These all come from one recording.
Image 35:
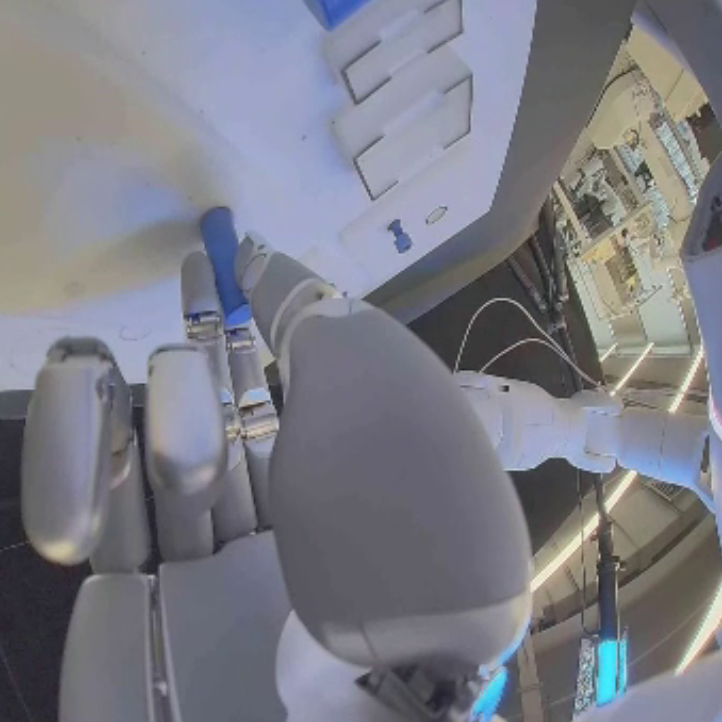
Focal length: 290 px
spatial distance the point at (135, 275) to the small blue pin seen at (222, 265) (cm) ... 6.7
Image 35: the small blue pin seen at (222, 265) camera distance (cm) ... 11.3
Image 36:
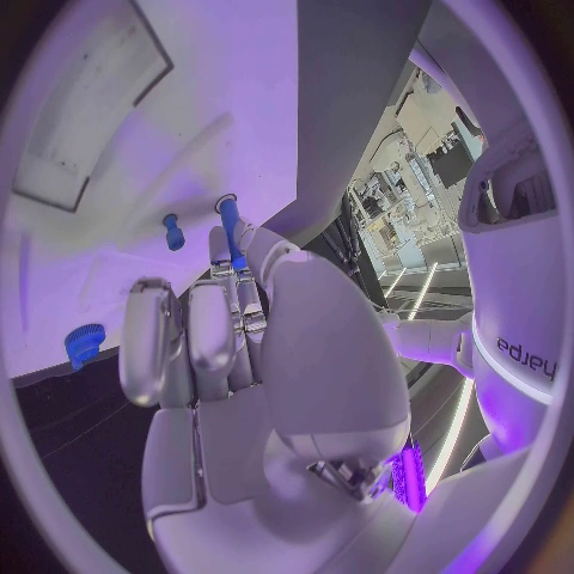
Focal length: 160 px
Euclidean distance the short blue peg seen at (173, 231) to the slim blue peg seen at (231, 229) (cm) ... 4.6
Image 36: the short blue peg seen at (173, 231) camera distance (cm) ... 10.0
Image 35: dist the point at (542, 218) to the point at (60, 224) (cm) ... 86.9
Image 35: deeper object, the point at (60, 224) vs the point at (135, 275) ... point at (135, 275)
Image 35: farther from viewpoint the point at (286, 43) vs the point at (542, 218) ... point at (542, 218)
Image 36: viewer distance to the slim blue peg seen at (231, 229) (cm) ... 12.7
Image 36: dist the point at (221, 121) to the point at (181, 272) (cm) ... 16.3
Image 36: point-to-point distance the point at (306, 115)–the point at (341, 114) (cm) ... 5.2
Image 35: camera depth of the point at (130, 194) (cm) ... 8.8
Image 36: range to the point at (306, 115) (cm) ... 10.8
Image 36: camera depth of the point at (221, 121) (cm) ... 7.5
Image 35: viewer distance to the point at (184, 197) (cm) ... 10.8
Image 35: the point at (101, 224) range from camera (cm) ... 8.8
